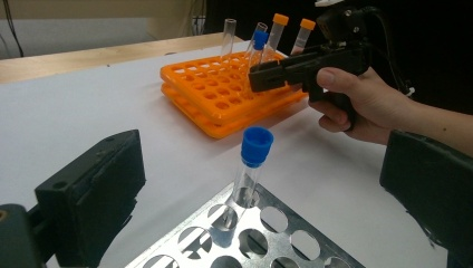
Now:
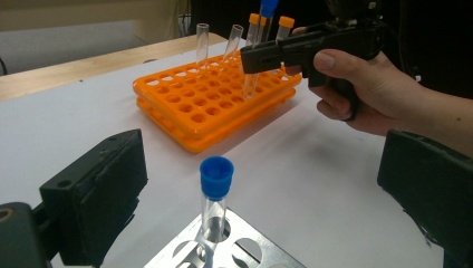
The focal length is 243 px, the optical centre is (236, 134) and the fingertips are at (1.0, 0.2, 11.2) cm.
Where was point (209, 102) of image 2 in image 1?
[231, 92]
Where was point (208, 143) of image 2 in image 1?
[228, 130]
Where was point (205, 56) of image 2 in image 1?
[229, 51]
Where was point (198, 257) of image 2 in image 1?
[222, 224]
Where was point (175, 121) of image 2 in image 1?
[200, 106]
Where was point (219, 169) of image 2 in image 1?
[259, 138]
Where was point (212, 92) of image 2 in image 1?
[234, 83]
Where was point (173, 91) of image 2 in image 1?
[198, 79]
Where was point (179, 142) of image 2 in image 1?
[200, 127]
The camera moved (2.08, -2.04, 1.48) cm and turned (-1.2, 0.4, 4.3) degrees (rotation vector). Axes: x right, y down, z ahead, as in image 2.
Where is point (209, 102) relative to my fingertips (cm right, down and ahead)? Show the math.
In image 1: (231, 92)
Lens distortion: small
Corrected for the turn = (231, 92) rotated by (1.2, -0.4, -4.3) degrees = (226, 87)
Parallax in x = 226 − 209 = 17 px
Pixels from centre = 226 − 236 = -10 px
Depth = (focal length × move right − pixels from centre × move ahead) ÷ parallax = (243 × 2.08 − (-10) × 1.48) ÷ 17 = (505.44 − (-14.8)) ÷ 17 = 520.24 ÷ 17 = 30.6 cm
Right of the camera = (x − centre x) × depth ÷ focal length = (209 − 236) × 30.6 ÷ 243 = -3.4 cm
Down from the camera = (y − centre y) × depth ÷ focal length = (102 − 134) × 30.6 ÷ 243 = -4.0 cm
From the fingertips = (right, down, depth) − fingertips = (-3.4, -4.0, 30.6) − (1.0, 0.2, 11.2) = (-4.4, -4.2, 19.4) cm
Between the fingers? no
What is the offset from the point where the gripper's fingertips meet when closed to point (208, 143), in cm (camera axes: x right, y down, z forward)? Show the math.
In image 1: (228, 130)
Lens distortion: small
Corrected for the turn = (228, 130) rotated by (1.2, -0.4, -4.3) degrees = (226, 126)
Parallax in x = 226 − 208 = 18 px
Pixels from centre = 226 − 236 = -10 px
Depth = (focal length × move right − pixels from centre × move ahead) ÷ parallax = (243 × 2.08 − (-10) × 1.48) ÷ 18 = (505.44 − (-14.8)) ÷ 18 = 520.24 ÷ 18 = 28.9 cm
Right of the camera = (x − centre x) × depth ÷ focal length = (208 − 236) × 28.9 ÷ 243 = -3.3 cm
Down from the camera = (y − centre y) × depth ÷ focal length = (143 − 134) × 28.9 ÷ 243 = 1.1 cm
From the fingertips = (right, down, depth) − fingertips = (-3.3, 1.1, 28.9) − (1.0, 0.2, 11.2) = (-4.3, 0.9, 17.7) cm
Between the fingers? no
